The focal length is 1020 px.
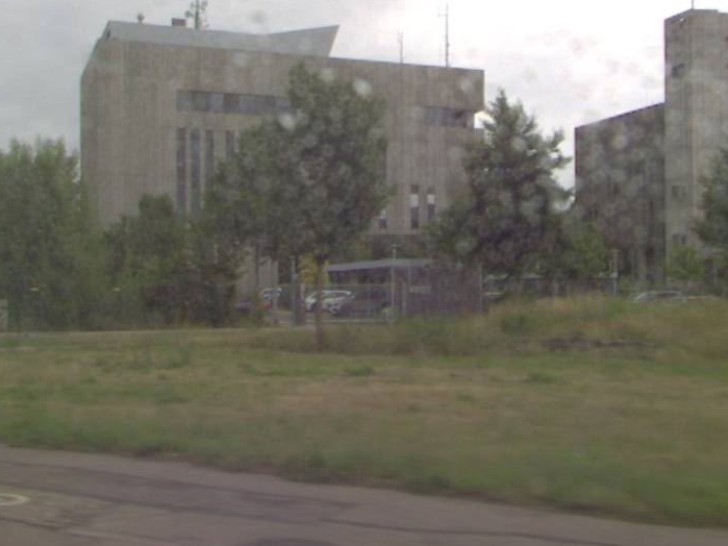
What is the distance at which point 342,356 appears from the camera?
23577mm

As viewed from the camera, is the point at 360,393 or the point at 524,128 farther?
the point at 524,128

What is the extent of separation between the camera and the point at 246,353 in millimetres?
24021

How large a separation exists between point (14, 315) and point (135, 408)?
3527 centimetres

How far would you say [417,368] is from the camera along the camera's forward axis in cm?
1914

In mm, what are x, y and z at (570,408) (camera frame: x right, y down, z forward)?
(2433, 1544, 12032)

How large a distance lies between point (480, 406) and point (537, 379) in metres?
3.89

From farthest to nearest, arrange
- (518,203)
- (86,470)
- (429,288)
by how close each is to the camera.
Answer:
(429,288), (518,203), (86,470)

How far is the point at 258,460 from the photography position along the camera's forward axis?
8019 mm

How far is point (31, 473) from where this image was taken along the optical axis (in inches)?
311

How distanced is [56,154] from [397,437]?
136 feet

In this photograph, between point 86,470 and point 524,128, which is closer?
point 86,470

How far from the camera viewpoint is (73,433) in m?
9.21

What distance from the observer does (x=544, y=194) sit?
3978 centimetres

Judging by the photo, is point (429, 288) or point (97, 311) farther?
point (429, 288)

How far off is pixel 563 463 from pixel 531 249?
32841 millimetres

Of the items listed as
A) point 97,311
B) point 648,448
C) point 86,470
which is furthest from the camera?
point 97,311

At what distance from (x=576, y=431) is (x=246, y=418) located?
3.43m

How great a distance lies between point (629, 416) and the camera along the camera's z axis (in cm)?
1127

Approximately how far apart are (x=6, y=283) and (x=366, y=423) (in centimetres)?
3879

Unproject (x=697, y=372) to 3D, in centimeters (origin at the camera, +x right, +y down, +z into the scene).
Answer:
(591, 170, 1810)

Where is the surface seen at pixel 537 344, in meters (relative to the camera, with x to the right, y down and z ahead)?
(3.80, 1.51, 22.34)

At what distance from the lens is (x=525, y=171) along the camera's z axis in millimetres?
39273
